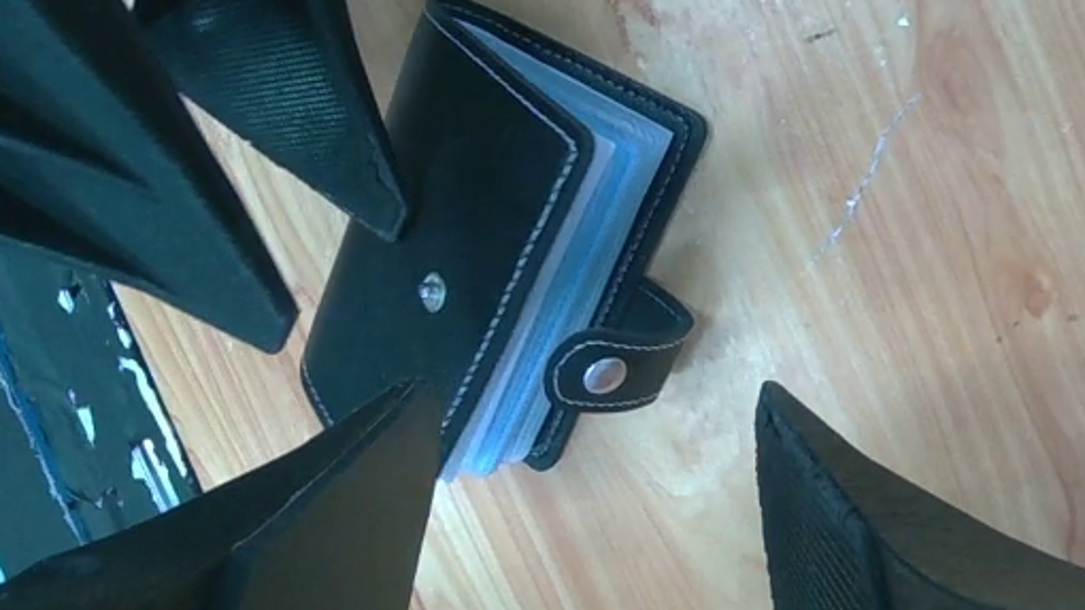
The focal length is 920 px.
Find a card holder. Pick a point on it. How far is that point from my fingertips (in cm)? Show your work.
Where the fingertips would meet: at (587, 402), depth: about 14.9 cm
Card holder: at (447, 296), depth: about 19.8 cm
Forward = object depth - fingertip depth = 19.8 - 14.9 = 4.9 cm
Right of the fingertips: about -3.2 cm
Down from the fingertips: about -1.6 cm
Total distance = sqrt(forward^2 + right^2 + down^2) = sqrt(4.9^2 + (-3.2)^2 + (-1.6)^2) = 6.1 cm
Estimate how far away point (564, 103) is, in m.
0.188
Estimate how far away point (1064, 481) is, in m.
0.197
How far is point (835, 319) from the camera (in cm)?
20.9
